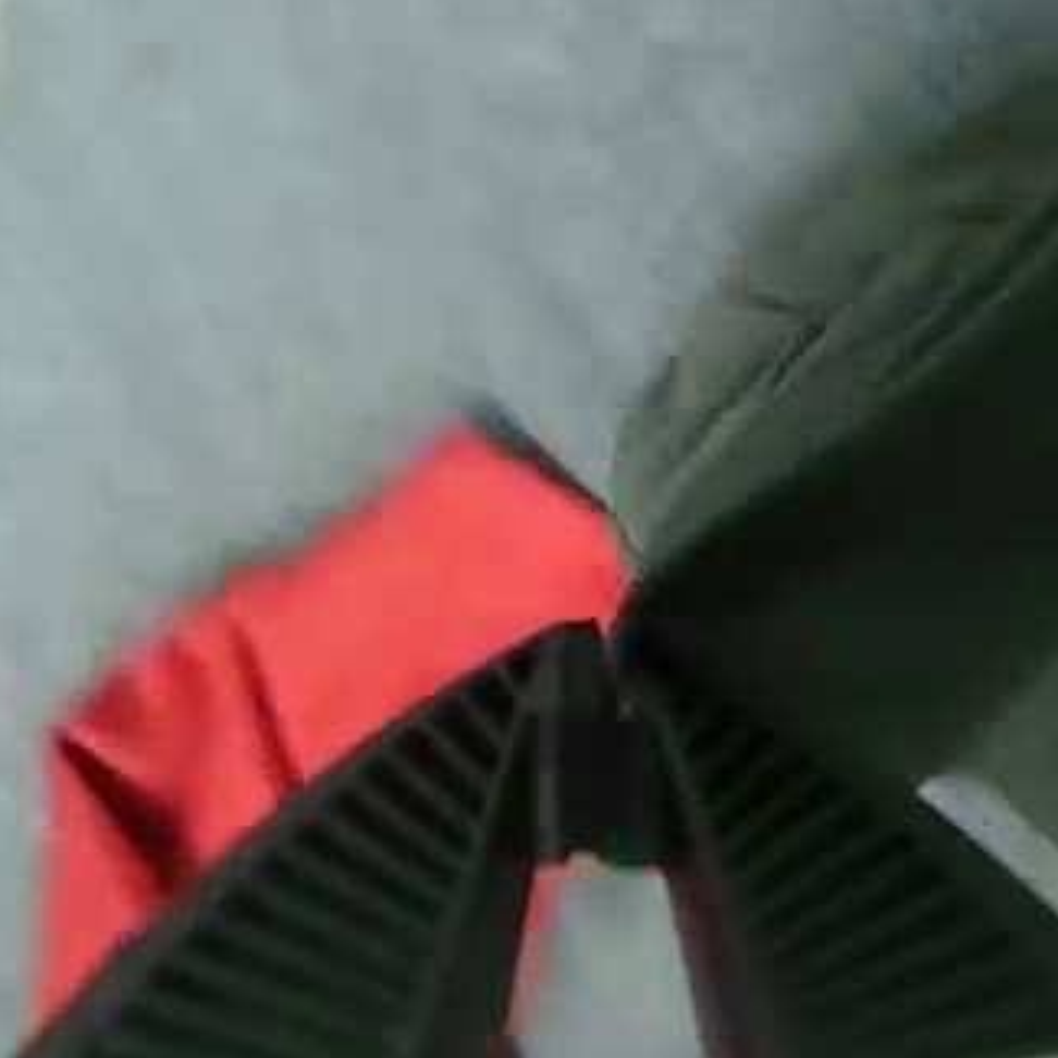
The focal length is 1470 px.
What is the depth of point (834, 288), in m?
0.268
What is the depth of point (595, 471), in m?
0.308
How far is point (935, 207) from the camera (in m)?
0.265
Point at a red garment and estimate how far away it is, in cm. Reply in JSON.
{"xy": [210, 755], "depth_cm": 32.1}
